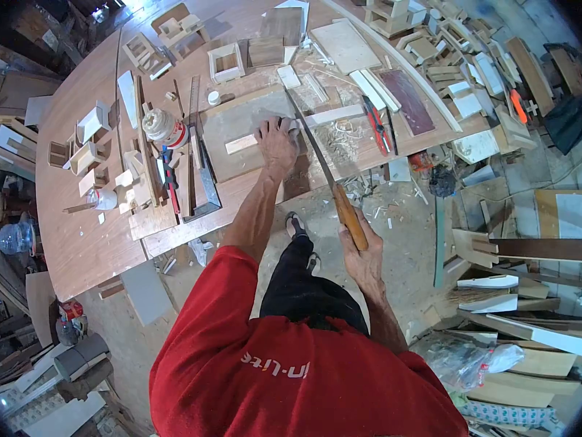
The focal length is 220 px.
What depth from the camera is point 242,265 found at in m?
0.318

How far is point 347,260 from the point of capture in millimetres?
362

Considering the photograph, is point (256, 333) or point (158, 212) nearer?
point (256, 333)

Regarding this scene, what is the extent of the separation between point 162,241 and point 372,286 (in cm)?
54.0

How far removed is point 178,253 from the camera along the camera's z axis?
4.296ft

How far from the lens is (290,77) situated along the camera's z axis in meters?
0.531

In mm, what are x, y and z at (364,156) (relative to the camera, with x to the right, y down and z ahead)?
(187, -157, 533)

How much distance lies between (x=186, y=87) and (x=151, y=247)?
49.7 cm

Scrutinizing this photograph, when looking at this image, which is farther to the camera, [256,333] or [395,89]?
[395,89]

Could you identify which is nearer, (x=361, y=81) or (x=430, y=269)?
(x=361, y=81)

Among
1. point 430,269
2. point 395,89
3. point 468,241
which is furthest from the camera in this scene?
point 430,269

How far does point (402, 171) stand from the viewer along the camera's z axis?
3.961ft

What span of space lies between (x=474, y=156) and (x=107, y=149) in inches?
48.46

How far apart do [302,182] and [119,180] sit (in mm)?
573

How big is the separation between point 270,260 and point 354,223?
3.235ft

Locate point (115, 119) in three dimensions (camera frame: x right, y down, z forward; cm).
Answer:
(-63.2, -36.6, 56.2)

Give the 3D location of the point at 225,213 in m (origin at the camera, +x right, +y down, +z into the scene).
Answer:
(-0.169, -0.015, 0.560)

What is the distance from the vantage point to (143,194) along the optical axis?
1.724 ft

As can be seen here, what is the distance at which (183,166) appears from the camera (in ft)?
1.758

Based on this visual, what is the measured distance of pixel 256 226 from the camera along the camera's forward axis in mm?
379

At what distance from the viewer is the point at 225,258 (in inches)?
12.36

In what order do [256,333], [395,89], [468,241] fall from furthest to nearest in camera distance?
1. [468,241]
2. [395,89]
3. [256,333]

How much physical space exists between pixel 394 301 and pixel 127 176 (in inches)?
61.58
